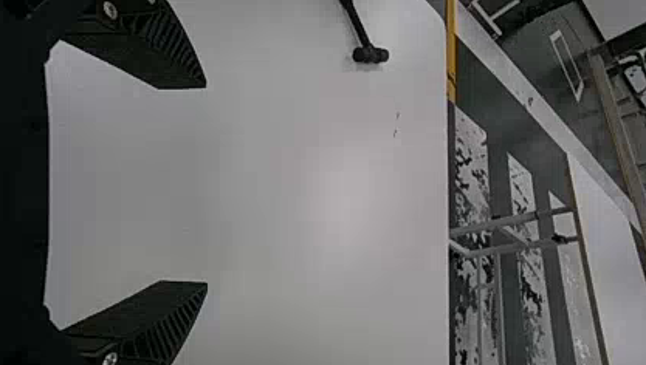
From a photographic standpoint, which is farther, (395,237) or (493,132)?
(493,132)

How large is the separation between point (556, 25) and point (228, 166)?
23.539 feet

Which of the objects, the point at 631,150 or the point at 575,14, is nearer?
the point at 631,150

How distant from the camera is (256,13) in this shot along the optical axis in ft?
1.408

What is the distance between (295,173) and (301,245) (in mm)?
82

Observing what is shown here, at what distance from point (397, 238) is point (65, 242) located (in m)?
0.363

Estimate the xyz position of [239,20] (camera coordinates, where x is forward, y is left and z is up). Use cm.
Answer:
(40.9, 10.1, 19.7)

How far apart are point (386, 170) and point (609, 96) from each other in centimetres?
767.5

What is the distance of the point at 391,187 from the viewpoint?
0.488 meters

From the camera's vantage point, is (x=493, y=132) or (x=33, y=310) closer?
(x=33, y=310)

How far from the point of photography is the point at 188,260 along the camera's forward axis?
292mm

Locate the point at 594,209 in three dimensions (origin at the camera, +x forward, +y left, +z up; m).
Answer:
(1.123, -0.930, -0.093)

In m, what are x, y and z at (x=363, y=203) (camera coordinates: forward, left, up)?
(0.444, -0.053, -0.028)

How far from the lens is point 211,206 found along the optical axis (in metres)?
0.319

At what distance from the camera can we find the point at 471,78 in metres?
2.700

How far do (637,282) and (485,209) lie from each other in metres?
1.031

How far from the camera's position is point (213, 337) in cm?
28.5

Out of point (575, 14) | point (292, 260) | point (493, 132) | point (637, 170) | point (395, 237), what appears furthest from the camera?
point (575, 14)

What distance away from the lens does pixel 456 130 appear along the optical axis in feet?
7.426

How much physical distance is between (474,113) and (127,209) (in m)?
2.655

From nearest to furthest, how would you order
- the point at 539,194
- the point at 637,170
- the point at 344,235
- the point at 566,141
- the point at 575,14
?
1. the point at 344,235
2. the point at 539,194
3. the point at 566,141
4. the point at 637,170
5. the point at 575,14

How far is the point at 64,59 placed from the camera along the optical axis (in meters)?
0.281

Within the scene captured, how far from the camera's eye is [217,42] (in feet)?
1.246
